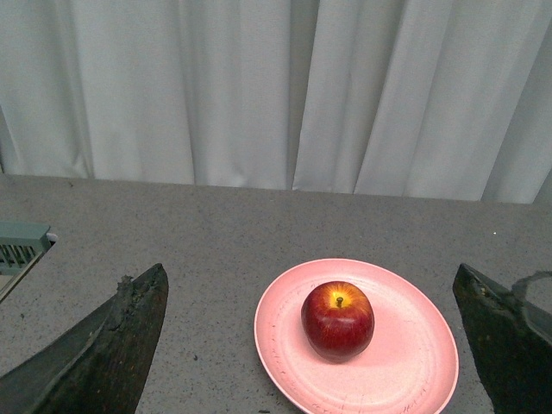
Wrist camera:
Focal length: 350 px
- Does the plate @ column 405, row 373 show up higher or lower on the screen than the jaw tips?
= lower
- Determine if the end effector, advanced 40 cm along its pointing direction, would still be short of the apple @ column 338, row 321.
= no
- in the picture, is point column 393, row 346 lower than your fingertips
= yes
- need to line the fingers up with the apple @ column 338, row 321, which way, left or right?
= right
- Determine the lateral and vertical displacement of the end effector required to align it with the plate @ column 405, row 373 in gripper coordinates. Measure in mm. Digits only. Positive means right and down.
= +132, +271
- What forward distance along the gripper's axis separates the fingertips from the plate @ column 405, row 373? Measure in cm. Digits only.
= 15.6
